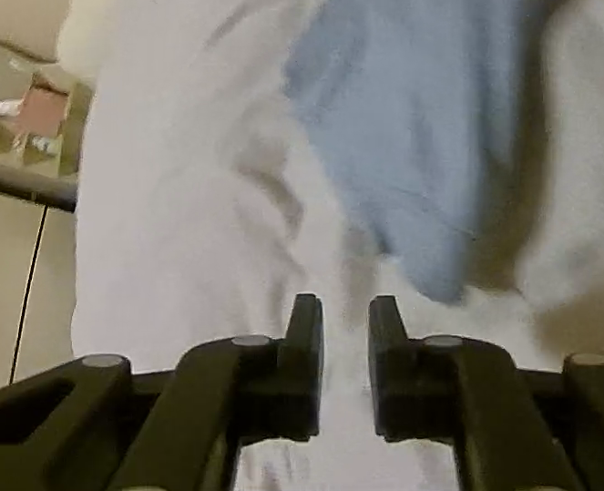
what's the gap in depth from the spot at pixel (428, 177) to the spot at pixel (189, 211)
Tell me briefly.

246 mm.

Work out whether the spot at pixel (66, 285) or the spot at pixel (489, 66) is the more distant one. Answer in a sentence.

The spot at pixel (66, 285) is further away.

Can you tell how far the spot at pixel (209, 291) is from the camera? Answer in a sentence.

It's about 436 mm away.

